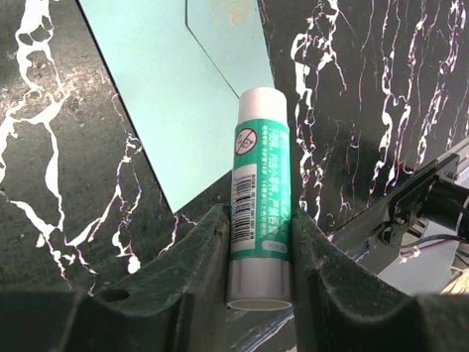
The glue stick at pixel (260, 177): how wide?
1.9 centimetres
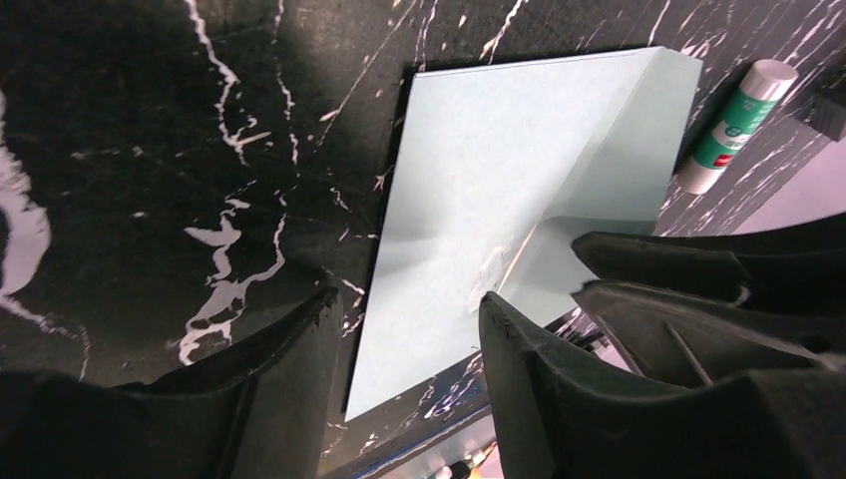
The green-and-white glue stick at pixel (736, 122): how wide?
2.1 centimetres
